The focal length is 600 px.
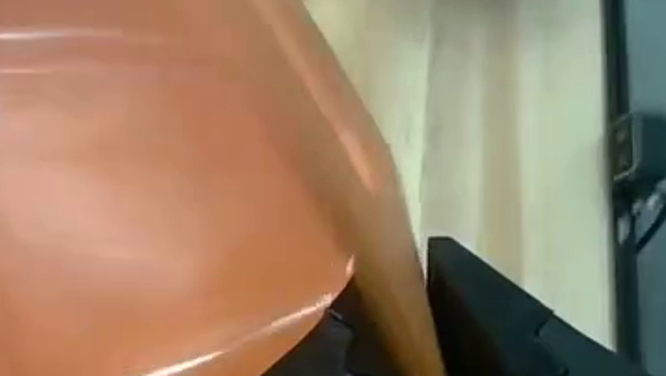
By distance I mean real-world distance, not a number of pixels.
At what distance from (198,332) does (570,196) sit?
32.2 centimetres

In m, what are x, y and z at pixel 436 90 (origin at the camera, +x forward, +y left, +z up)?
(0.472, -0.082, 0.078)

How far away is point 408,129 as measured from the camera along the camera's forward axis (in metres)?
0.466

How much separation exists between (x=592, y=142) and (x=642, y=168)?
0.210ft

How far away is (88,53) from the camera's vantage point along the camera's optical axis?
8.53 inches

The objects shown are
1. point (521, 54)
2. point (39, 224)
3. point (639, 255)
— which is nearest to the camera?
point (39, 224)

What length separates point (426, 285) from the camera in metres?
0.089

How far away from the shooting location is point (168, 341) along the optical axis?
222 mm

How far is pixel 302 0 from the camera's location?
0.501 m

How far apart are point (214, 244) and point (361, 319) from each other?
5.90 inches

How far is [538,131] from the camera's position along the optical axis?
45.8 centimetres

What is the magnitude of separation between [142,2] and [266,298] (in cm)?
11.1

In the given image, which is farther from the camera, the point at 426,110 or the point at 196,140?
the point at 426,110

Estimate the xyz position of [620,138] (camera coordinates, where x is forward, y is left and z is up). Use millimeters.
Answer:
(424, -209, 36)

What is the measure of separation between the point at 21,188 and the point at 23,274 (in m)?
0.033

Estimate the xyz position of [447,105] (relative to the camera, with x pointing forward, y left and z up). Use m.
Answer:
(0.469, -0.091, 0.065)

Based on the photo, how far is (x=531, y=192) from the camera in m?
0.447

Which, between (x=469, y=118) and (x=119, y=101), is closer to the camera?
(x=119, y=101)

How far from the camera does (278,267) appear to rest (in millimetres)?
210

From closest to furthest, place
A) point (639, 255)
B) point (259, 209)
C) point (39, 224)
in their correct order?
point (259, 209)
point (39, 224)
point (639, 255)

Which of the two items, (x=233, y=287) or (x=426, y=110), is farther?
(x=426, y=110)

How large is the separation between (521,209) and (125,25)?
32.4 cm

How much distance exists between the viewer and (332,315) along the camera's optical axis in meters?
0.074
